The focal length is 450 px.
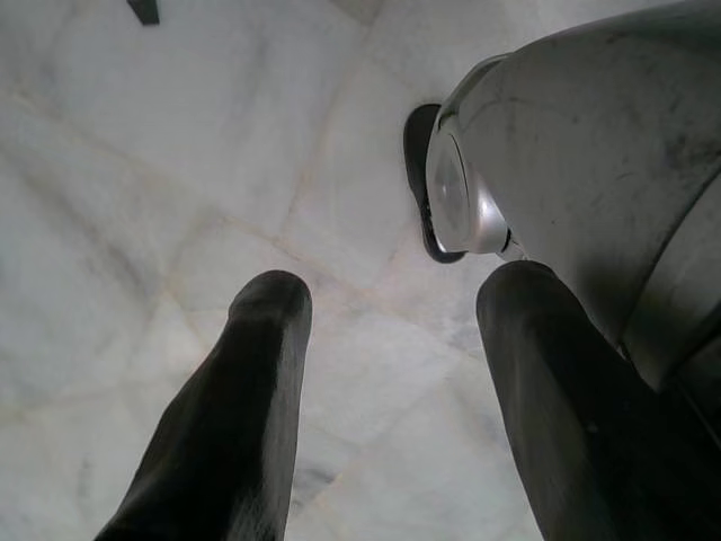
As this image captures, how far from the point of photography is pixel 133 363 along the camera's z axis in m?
0.683

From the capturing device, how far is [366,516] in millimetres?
743

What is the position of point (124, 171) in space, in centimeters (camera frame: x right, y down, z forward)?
(-30.7, -13.1, 58.5)

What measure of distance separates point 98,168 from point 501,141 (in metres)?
0.586

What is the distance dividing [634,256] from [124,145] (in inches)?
24.45

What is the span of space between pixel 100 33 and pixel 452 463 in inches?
29.47

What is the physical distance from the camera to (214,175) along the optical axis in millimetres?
578

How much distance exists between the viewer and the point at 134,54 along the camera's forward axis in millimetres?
535

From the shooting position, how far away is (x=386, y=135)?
0.547 m

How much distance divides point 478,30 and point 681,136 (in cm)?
49.1

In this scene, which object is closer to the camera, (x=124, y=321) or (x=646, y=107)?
(x=646, y=107)

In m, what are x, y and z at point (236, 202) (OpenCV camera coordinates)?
(-0.162, -0.091, 0.587)

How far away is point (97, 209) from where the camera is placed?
60.4 centimetres

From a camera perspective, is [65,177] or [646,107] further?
[65,177]

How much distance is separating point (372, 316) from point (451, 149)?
36.9cm

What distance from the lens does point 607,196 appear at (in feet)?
0.318

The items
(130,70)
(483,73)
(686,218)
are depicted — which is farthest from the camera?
(130,70)

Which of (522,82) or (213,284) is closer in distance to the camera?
(522,82)

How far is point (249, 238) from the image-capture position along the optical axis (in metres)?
0.602

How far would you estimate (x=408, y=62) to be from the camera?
518mm

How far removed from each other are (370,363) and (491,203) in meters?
0.451

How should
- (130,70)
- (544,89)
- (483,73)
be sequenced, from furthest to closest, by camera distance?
1. (130,70)
2. (483,73)
3. (544,89)

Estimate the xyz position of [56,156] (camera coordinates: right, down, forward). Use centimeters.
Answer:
(-39.5, -15.2, 58.3)
